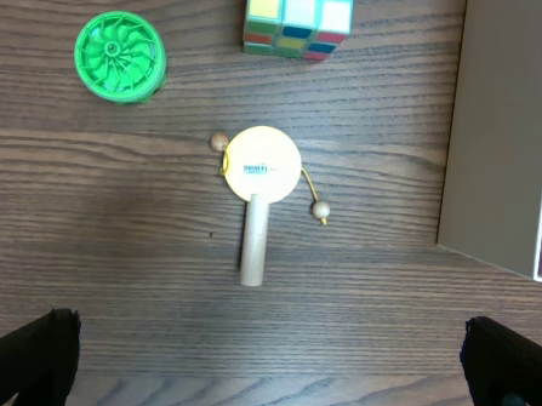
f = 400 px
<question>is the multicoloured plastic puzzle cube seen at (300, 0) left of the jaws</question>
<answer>No.</answer>
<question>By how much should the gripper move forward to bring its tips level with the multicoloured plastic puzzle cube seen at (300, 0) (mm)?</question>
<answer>156 millimeters.</answer>
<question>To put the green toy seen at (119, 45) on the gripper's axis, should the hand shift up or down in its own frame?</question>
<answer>Up.</answer>
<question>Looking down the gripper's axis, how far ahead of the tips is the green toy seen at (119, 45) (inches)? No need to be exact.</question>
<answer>7 inches.</answer>
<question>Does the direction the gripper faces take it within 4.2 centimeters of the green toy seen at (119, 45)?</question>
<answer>No.</answer>
